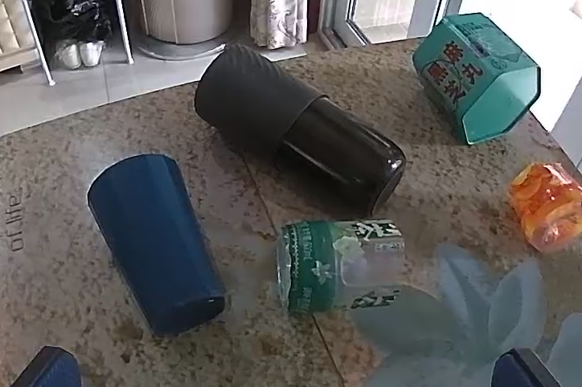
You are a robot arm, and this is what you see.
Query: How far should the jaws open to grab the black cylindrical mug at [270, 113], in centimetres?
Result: Best guess: 6.7 cm.
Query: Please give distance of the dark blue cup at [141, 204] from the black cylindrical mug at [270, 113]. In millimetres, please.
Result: Straight line: 126 mm.
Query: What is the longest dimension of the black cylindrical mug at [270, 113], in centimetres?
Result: Approximately 18.3 cm.
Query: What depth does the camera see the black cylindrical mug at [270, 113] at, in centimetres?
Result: The camera is 38.5 cm from the black cylindrical mug at [270, 113].
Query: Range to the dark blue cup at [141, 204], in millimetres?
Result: Close to 328 mm.
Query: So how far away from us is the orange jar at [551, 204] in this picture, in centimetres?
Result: It's roughly 36.3 cm from the lens.
